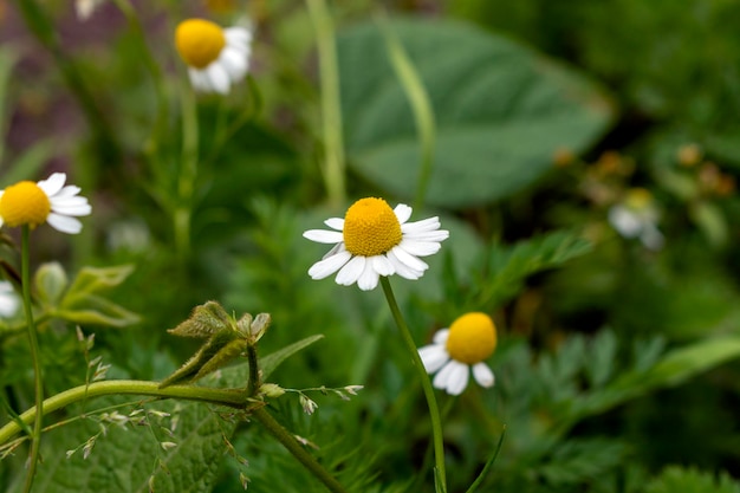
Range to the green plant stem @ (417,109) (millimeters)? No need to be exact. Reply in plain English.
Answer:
Maybe 283 mm.
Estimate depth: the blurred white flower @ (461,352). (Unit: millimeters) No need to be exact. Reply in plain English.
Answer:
It's about 185 mm away.
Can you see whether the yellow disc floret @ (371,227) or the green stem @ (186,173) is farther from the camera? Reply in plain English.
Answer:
I'd go with the green stem.
